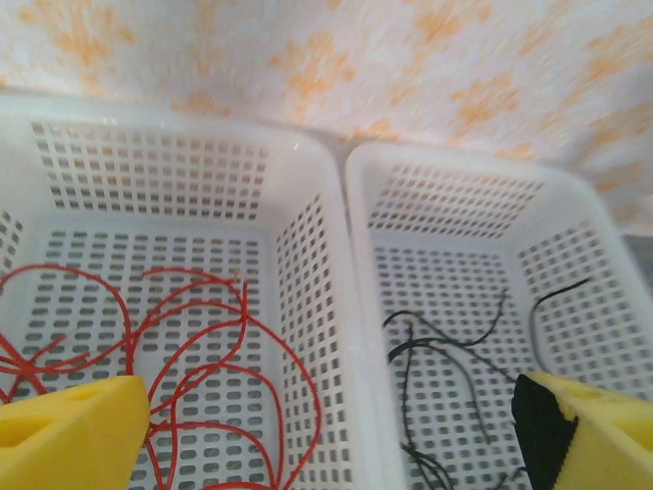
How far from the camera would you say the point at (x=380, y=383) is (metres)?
0.238 metres.
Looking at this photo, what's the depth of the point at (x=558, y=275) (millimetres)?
401 millimetres.
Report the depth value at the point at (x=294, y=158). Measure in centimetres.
31.7 centimetres.
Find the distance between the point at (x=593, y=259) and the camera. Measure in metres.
0.375 metres.
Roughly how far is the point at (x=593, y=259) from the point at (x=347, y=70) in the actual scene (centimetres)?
29.0 centimetres.
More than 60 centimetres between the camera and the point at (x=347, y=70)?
No.
